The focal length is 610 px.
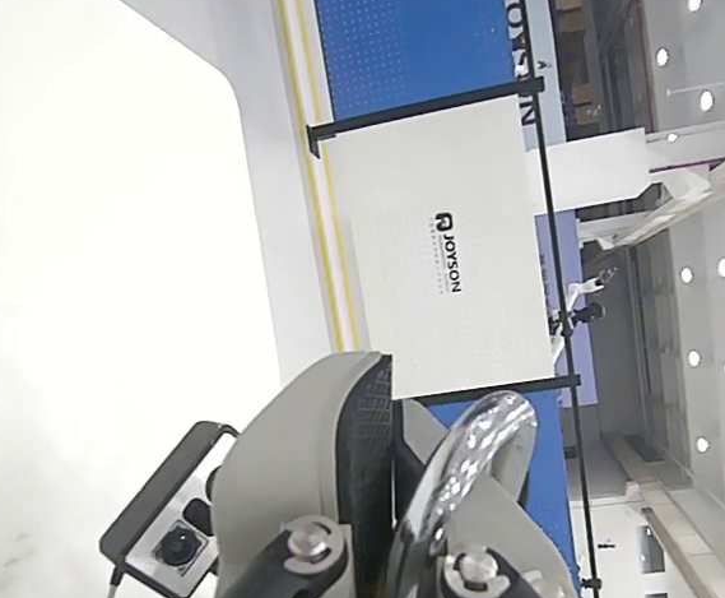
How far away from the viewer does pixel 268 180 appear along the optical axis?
8.812 ft

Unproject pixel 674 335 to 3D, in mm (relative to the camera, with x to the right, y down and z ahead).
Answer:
(3479, 380, 6596)

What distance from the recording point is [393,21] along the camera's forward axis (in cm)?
326.9

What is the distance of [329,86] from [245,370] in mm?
3039

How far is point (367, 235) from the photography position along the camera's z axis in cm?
338.3

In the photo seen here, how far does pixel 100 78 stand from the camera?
1.389ft

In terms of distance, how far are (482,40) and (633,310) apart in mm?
4566

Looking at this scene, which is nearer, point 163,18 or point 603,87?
point 163,18

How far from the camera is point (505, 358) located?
3.186m

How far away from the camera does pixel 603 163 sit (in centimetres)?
557.1

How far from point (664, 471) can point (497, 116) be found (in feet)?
16.625

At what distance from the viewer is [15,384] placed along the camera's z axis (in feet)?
0.993

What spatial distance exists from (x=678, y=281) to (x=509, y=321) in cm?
439.1

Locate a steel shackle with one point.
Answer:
[482,441]

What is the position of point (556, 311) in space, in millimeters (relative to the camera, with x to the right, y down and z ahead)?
(1013, 61, 3178)

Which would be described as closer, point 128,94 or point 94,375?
point 94,375

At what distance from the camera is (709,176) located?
231.37 inches

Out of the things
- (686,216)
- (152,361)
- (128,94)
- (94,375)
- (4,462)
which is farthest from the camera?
(686,216)
